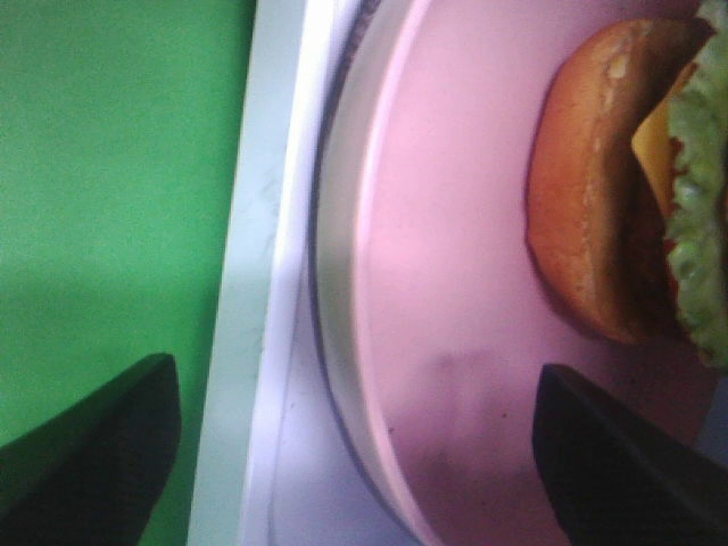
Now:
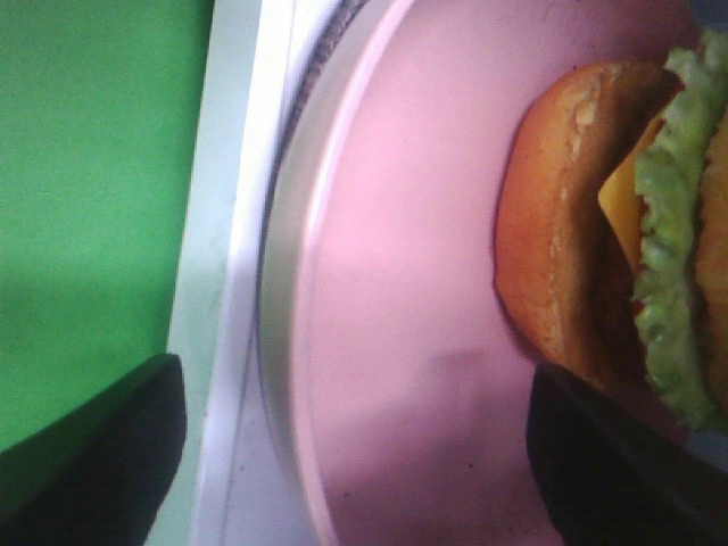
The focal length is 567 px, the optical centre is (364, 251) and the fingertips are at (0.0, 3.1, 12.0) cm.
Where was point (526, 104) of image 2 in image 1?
[558, 61]
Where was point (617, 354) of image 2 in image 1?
[646, 304]
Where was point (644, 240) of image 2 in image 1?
[677, 179]
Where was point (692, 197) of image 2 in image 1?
[723, 137]
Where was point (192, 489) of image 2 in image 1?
[247, 440]
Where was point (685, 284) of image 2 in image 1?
[715, 223]
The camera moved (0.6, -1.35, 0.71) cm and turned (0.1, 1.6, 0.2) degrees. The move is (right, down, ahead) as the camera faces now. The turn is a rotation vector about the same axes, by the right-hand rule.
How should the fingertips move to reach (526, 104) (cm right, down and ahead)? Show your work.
Same point in image 1: (558, 61)
Lens distortion: small
Corrected for the turn = (558, 61) rotated by (-0.1, -1.6, -0.2) degrees = (540, 63)
Parallax in y = 63 - 104 = -41 px
Pixels from centre = 63 - 251 = -188 px
Depth = (focal length * move down - pixels from centre * move ahead) / parallax = (567 * (-1.35) - (-188) * 0.71) / (-41) = (-765.45 - (-133.48)) / (-41) = -631.97 / (-41) = 15.4 cm
Right of the camera = (x - centre x) * depth / focal length = (526 - 364) * 15.4 / 567 = 4.4 cm
Down from the camera = (y - centre y) * depth / focal length = (104 - 251) * 15.4 / 567 = -4.0 cm
Offset = (right, down, depth) - fingertips = (4.4, -4.0, 15.4) - (0.0, 3.1, 12.0) = (4.4, -7.1, 3.4) cm
Would the fingertips close on that exact spot? no
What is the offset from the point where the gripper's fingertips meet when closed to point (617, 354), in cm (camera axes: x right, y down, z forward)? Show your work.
Same point in image 1: (646, 304)
Lens distortion: small
Corrected for the turn = (646, 304) rotated by (-0.1, -1.6, -0.2) degrees = (627, 303)
Parallax in y = 303 - 354 = -51 px
Pixels from centre = 303 - 251 = 52 px
Depth = (focal length * move down - pixels from centre * move ahead) / parallax = (567 * (-1.35) - 52 * 0.71) / (-51) = (-765.45 - 36.92) / (-51) = -802.37 / (-51) = 15.7 cm
Right of the camera = (x - centre x) * depth / focal length = (617 - 364) * 15.7 / 567 = 7.0 cm
Down from the camera = (y - centre y) * depth / focal length = (354 - 251) * 15.7 / 567 = 2.9 cm
Offset = (right, down, depth) - fingertips = (7.0, 2.9, 15.7) - (0.0, 3.1, 12.0) = (7.0, -0.2, 3.7) cm
Would the fingertips close on that exact spot? no
